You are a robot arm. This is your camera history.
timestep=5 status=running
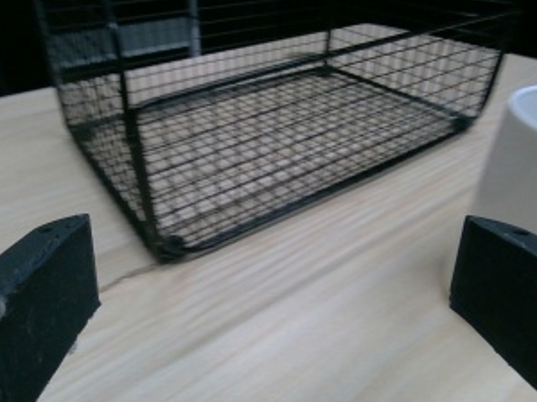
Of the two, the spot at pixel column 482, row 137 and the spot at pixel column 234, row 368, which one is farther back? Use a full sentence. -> Seen from the camera, of the spot at pixel column 482, row 137 and the spot at pixel column 234, row 368 the further one is the spot at pixel column 482, row 137.
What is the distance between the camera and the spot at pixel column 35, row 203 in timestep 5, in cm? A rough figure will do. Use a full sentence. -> The depth of the spot at pixel column 35, row 203 in timestep 5 is 26 cm.
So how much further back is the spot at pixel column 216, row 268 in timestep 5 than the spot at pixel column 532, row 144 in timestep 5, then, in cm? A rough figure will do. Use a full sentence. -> Along the optical axis, the spot at pixel column 216, row 268 in timestep 5 lies beyond the spot at pixel column 532, row 144 in timestep 5 by 7 cm.
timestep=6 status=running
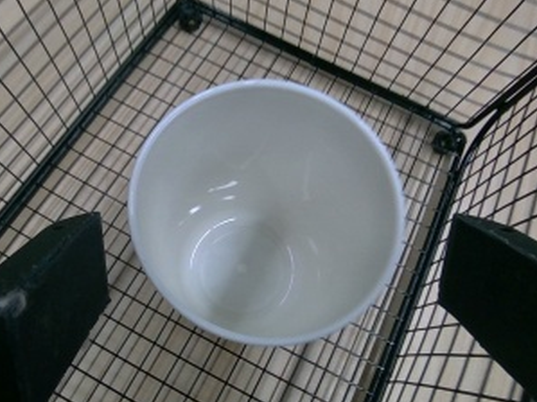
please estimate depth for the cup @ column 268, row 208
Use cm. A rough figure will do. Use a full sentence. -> The cup @ column 268, row 208 appears at a camera distance of 19 cm.
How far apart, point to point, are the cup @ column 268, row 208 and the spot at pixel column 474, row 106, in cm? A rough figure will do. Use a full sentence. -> Going straight from the cup @ column 268, row 208 to the spot at pixel column 474, row 106 covers 16 cm.
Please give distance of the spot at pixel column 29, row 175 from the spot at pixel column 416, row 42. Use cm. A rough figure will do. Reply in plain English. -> Straight-line distance, the spot at pixel column 29, row 175 to the spot at pixel column 416, row 42: 26 cm.
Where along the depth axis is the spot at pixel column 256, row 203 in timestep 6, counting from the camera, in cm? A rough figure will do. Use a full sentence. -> The distance between the lens and the spot at pixel column 256, row 203 in timestep 6 is 19 cm.
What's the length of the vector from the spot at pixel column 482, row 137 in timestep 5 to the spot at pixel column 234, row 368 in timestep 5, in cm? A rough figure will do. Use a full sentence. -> Between the spot at pixel column 482, row 137 in timestep 5 and the spot at pixel column 234, row 368 in timestep 5, the distance is 31 cm.
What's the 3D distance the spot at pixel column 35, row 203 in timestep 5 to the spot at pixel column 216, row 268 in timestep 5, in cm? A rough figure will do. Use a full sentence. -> Measured point to point, the spot at pixel column 35, row 203 in timestep 5 and the spot at pixel column 216, row 268 in timestep 5 are 15 cm apart.
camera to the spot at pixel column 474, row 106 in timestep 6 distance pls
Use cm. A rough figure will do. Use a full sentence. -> From the look of it, the spot at pixel column 474, row 106 in timestep 6 is 26 cm from the camera.
